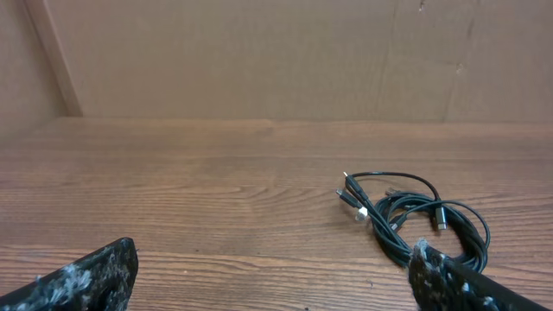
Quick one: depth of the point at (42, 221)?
345 mm

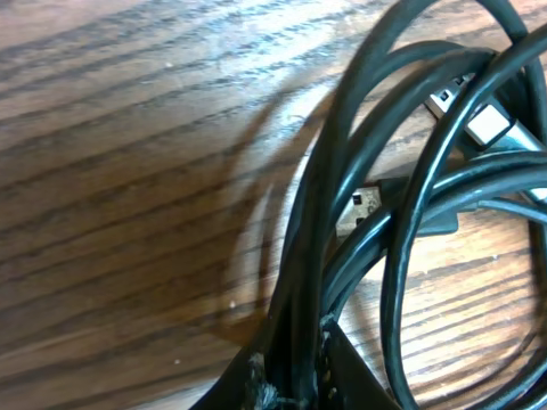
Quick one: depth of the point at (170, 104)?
85 mm

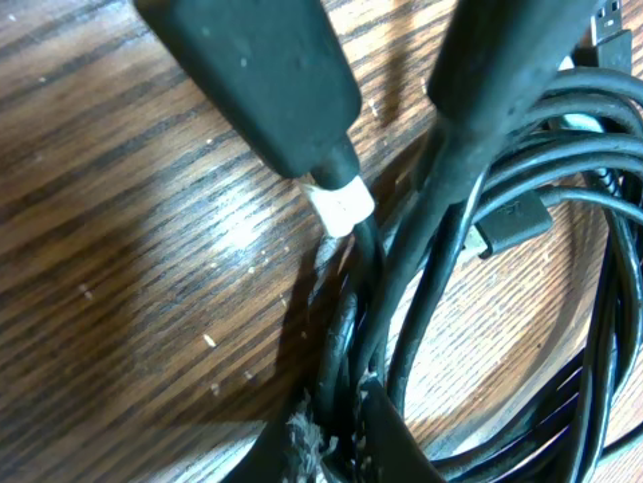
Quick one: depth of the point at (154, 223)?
71 mm

